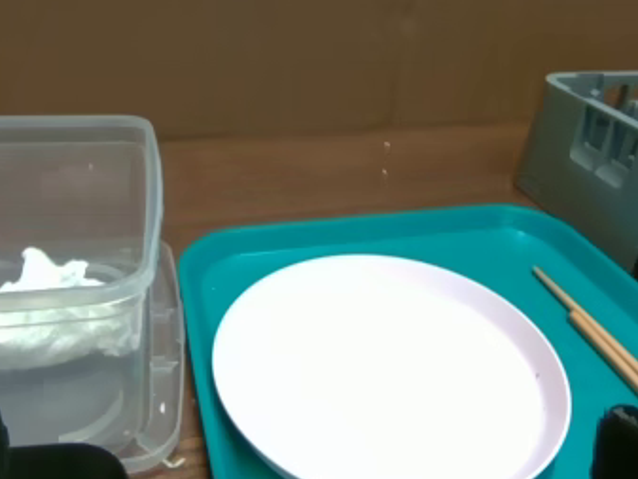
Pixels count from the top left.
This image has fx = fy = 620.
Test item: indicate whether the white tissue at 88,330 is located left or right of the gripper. Left.
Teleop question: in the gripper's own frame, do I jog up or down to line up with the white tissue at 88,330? Down.
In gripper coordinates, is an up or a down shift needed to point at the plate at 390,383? Down.
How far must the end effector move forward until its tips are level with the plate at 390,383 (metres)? 0.188m.
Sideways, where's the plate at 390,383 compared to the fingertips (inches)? 1.9in right.
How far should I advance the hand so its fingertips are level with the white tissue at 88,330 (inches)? 4.9in.
